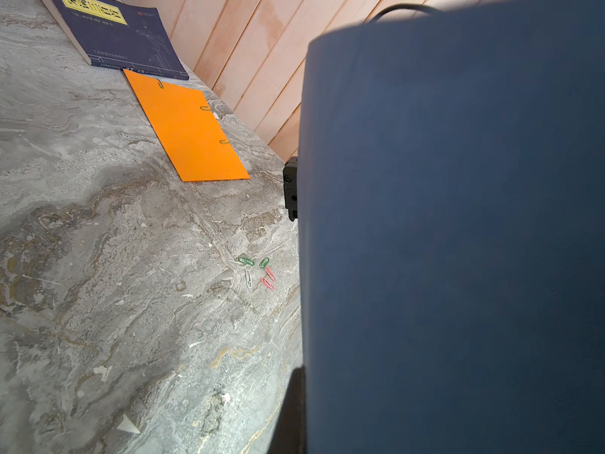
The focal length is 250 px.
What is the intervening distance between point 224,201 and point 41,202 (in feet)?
0.704

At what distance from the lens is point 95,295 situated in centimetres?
24.6

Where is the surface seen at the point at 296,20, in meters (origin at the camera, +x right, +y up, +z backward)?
(-0.011, 0.403, -0.539)

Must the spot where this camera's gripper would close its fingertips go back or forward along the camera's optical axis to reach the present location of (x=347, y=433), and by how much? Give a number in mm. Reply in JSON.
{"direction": "back", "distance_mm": 36}

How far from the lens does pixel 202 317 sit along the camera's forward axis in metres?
0.304

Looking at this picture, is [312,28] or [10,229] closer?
[10,229]

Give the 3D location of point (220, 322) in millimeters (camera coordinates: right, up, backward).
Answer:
(-101, -110, -315)

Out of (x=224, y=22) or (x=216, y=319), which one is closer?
(x=216, y=319)

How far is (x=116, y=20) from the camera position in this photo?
443mm

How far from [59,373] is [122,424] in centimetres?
6.4

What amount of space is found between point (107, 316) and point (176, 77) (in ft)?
1.443

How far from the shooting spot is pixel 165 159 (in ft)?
1.269

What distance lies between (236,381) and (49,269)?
0.689ft

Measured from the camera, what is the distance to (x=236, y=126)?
569 millimetres

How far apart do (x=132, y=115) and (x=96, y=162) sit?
4.34 inches

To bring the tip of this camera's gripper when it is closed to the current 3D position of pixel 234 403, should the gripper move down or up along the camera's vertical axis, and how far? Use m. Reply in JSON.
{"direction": "down", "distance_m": 0.129}

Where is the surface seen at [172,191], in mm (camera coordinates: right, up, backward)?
(-185, 47, -367)

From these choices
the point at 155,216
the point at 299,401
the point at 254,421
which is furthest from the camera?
the point at 155,216

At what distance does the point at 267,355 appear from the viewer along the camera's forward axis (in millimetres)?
335

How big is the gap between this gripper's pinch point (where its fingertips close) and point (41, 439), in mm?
227

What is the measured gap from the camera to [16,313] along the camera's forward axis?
0.206 meters

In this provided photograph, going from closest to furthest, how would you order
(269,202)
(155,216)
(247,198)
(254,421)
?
(254,421)
(155,216)
(247,198)
(269,202)

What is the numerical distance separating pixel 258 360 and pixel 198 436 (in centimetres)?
9.5

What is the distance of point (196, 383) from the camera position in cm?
26.4

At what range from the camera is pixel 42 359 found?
202 millimetres

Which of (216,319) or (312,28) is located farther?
(312,28)

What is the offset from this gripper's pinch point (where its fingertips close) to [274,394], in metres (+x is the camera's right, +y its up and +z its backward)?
(-0.036, -0.142, -0.220)
